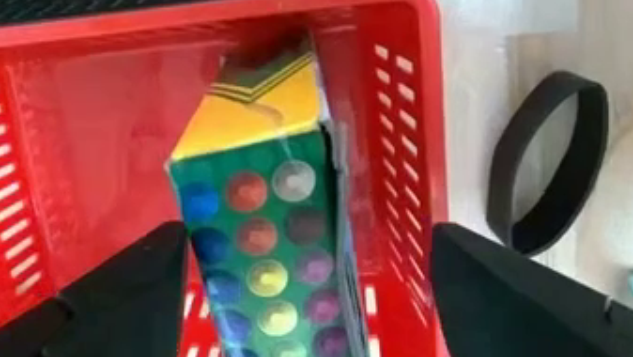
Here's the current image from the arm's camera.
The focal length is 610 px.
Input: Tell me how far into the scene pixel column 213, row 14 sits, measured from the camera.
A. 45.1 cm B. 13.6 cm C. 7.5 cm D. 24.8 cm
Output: B. 13.6 cm
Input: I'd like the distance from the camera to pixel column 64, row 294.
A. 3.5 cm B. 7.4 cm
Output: B. 7.4 cm
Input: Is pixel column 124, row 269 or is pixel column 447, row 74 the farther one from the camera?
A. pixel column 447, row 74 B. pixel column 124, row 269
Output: A. pixel column 447, row 74
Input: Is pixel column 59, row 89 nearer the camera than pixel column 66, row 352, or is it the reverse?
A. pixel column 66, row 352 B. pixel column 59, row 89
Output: A. pixel column 66, row 352
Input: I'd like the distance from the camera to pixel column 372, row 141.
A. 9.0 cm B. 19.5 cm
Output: B. 19.5 cm
